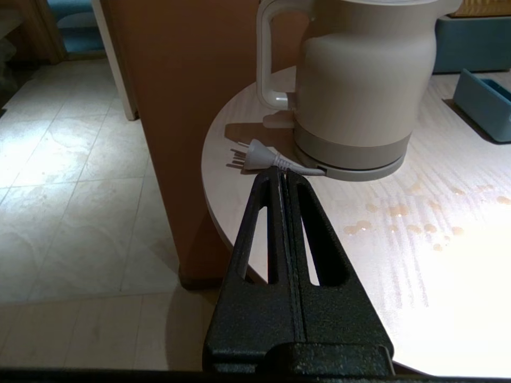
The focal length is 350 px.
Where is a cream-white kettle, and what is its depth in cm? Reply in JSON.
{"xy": [369, 40], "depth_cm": 32.6}
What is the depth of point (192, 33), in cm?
66.0
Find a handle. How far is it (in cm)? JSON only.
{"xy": [272, 99], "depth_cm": 41.9}
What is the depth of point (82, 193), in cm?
157.1
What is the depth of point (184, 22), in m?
0.65
